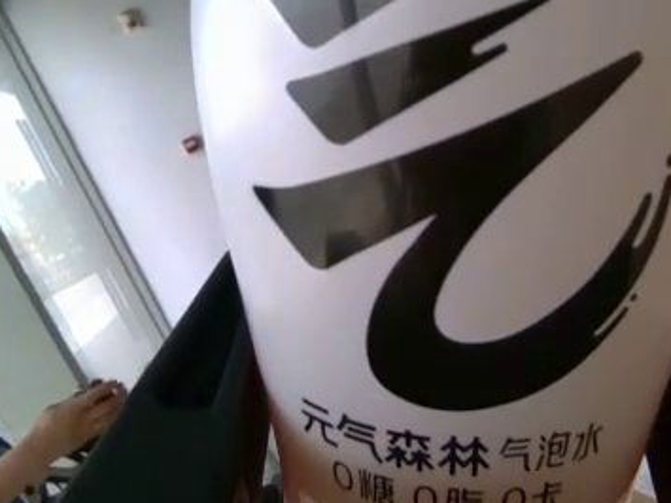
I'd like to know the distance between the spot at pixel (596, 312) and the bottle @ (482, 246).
1.6 centimetres.

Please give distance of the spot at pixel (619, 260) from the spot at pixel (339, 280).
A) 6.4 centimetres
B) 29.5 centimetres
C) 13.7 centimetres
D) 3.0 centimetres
D

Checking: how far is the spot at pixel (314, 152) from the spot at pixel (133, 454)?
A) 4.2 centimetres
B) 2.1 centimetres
A

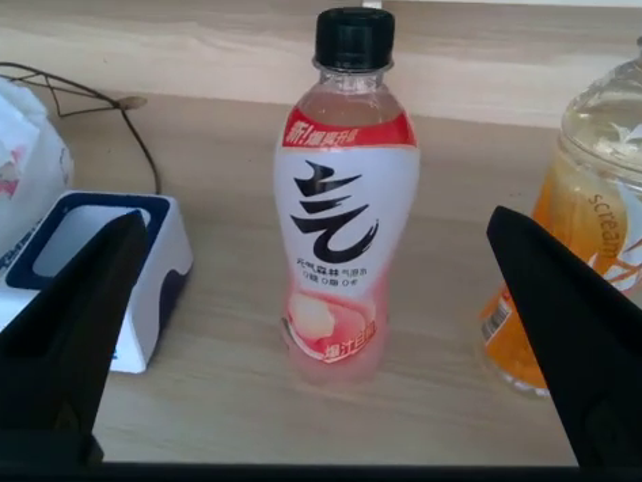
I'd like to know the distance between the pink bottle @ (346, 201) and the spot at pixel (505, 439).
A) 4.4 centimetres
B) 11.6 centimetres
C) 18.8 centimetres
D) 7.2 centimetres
C

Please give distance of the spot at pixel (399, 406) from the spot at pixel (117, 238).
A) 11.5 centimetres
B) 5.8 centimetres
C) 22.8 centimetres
C

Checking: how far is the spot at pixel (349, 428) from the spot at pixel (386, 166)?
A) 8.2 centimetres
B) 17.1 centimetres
B

